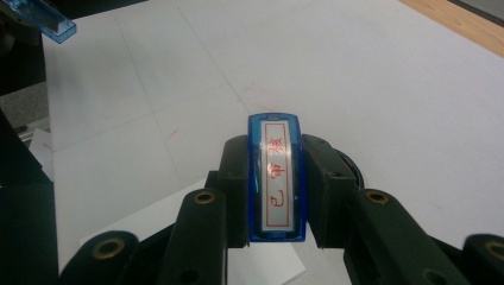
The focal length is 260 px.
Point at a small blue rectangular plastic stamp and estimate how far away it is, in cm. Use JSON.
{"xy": [277, 192], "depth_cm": 8.9}
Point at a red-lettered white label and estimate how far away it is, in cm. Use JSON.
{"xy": [275, 138], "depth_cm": 9.6}
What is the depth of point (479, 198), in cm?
20.9
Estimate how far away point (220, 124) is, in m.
0.269
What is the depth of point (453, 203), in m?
0.208
